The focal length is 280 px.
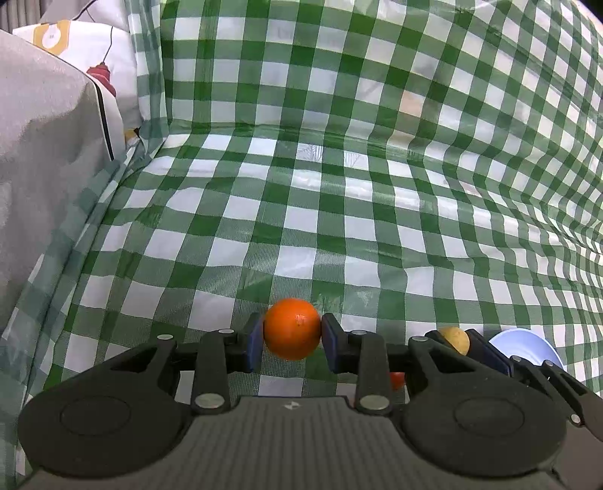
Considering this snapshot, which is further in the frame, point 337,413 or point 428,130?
point 428,130

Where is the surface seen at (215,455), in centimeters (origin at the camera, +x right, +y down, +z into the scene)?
(-1.5, 3.9, 4.2)

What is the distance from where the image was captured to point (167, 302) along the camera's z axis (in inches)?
7.83

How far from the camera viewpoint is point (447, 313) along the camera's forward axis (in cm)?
23.0

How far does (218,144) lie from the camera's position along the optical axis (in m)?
0.327

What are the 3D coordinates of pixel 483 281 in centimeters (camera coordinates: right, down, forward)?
(20.8, 3.3, 25.5)

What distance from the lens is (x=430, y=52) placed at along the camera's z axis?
244 mm

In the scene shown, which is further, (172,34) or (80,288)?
(172,34)

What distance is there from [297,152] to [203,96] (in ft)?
0.468

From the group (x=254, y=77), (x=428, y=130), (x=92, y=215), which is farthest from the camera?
(x=428, y=130)

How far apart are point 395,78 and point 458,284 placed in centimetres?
25.2

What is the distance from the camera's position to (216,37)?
248 millimetres

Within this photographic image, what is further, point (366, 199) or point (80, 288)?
point (366, 199)

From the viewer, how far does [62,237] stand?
0.188m

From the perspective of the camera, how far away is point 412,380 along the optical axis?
0.082m

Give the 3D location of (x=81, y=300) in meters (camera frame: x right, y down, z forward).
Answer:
(-0.180, 0.042, 0.183)

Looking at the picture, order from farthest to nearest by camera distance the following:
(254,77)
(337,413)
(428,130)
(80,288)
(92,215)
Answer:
(428,130) → (254,77) → (92,215) → (80,288) → (337,413)

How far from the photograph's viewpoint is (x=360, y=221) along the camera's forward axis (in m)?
0.282

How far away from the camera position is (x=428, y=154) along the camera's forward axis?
13.69 inches

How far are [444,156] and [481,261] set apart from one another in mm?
168

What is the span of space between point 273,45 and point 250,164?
150 millimetres

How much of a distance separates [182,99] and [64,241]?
0.746 feet

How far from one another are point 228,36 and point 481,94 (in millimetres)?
332
